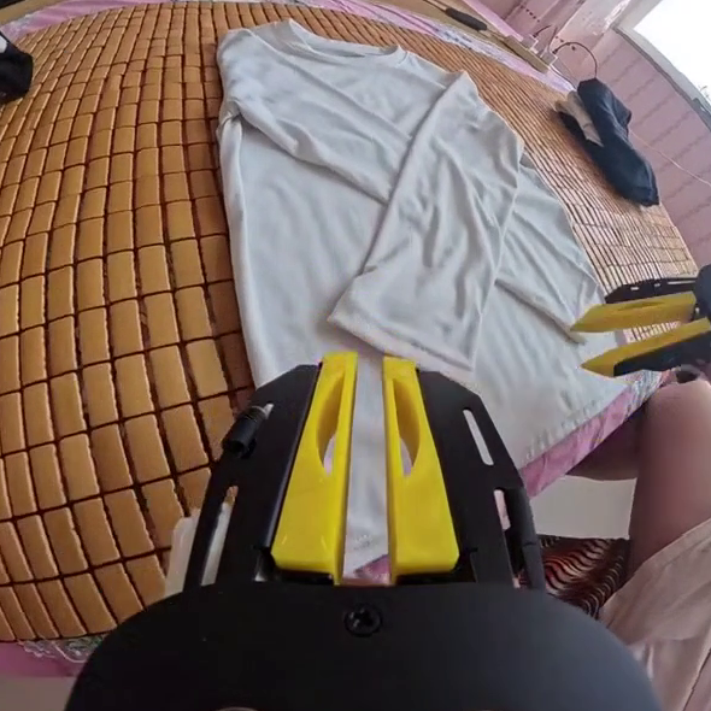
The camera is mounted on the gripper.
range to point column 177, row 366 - 22.6 centimeters
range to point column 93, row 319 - 21.3 centimeters
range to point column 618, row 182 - 63.7 centimeters
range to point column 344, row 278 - 29.3 centimeters
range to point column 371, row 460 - 24.6 centimeters
